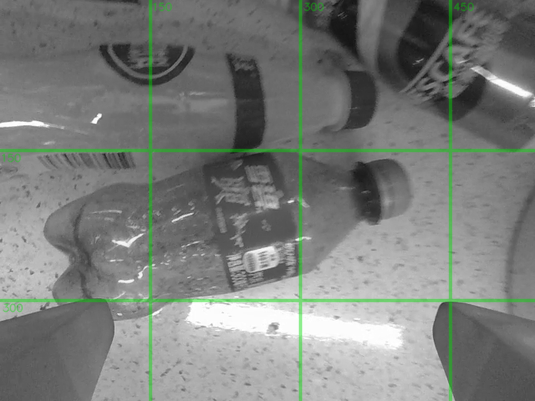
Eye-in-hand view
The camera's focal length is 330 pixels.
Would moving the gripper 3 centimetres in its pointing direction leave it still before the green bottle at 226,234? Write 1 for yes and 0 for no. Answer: 1
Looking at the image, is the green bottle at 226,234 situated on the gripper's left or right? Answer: left
